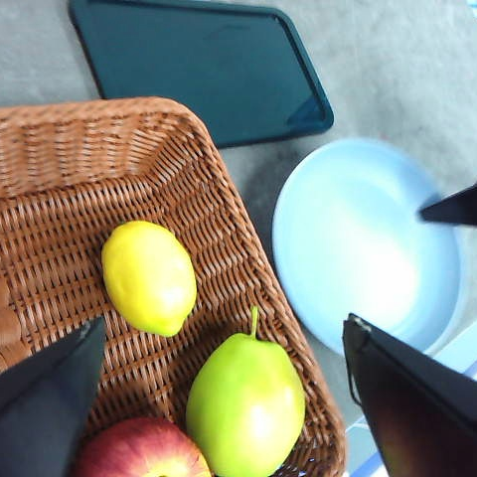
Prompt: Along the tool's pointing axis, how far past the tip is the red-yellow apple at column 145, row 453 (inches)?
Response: About 2.4in along the axis.

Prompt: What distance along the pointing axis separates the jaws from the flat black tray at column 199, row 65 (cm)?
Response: 35.8cm in the pointing direction.

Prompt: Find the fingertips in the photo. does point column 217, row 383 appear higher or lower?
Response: In the photo, point column 217, row 383 appears lower than the fingertips.

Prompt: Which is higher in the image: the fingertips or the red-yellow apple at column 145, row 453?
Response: In the image, the fingertips appear higher than the red-yellow apple at column 145, row 453.

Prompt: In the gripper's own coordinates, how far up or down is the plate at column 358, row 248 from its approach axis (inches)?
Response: The up/down offset of the plate at column 358, row 248 from the tool axis, in the tool frame, is 4.1in down.

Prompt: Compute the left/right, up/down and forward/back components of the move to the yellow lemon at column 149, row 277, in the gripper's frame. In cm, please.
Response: The gripper should go 4.7cm to the left, 4.8cm down and 13.6cm forward.

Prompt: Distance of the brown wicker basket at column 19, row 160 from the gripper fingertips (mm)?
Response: About 220mm straight-line.

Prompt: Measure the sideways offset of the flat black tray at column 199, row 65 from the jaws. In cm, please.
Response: Something like 2.6cm to the left.

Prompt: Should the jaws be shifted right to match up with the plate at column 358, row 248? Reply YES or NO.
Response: YES.

